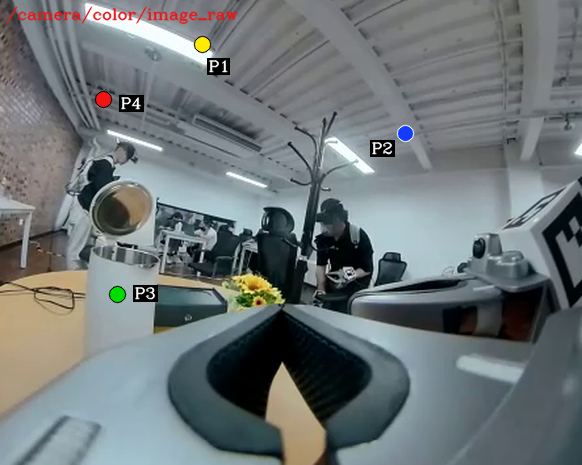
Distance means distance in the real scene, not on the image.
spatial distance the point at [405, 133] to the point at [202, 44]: 8.1 ft
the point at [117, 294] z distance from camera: 0.8 ft
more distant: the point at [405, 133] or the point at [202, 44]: the point at [405, 133]
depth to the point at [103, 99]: 6.7 ft
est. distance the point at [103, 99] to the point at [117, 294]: 13.5 ft
